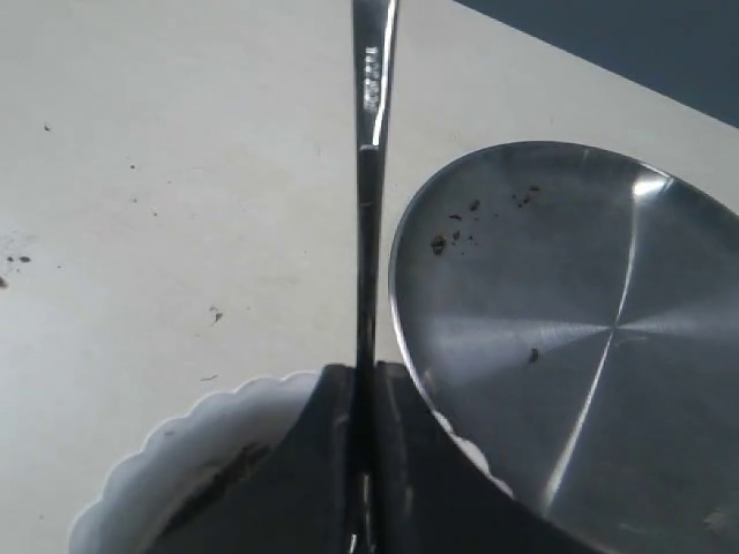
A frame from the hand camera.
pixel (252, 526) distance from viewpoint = 6.3 cm.
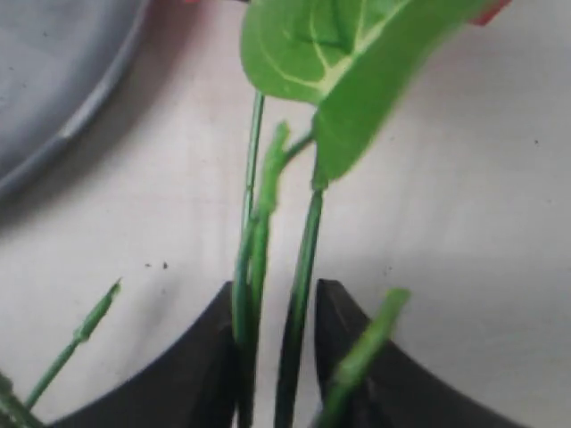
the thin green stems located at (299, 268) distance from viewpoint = 15.8 cm.
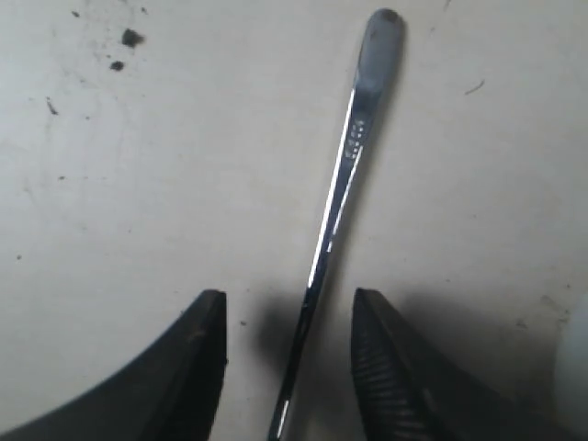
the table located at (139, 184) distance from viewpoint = 14.2 cm.
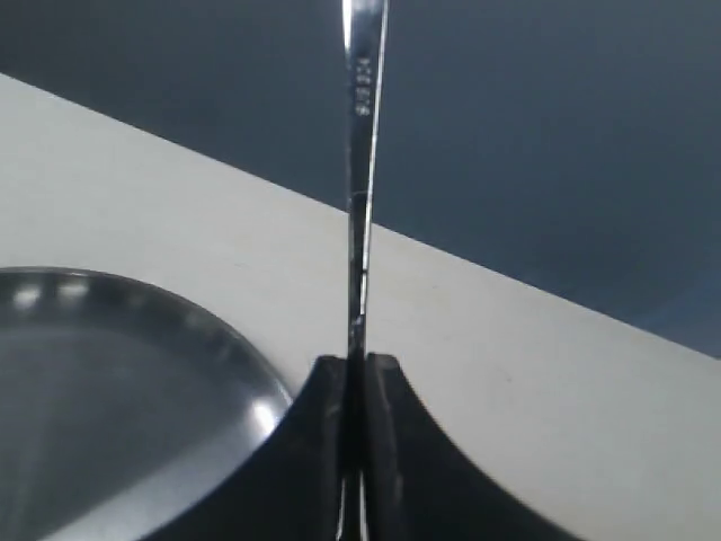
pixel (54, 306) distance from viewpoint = 27.1 cm.
